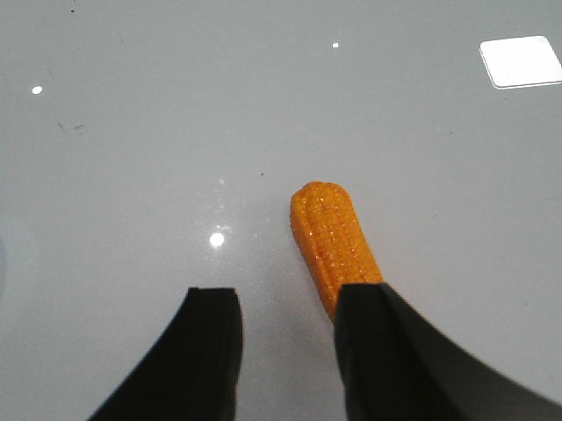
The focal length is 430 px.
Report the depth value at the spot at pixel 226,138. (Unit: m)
~0.400 metres
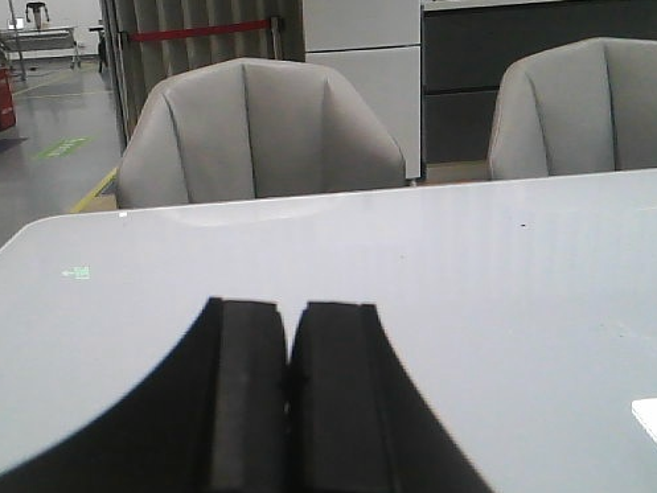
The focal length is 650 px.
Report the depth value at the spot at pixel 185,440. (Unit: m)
~0.077 metres
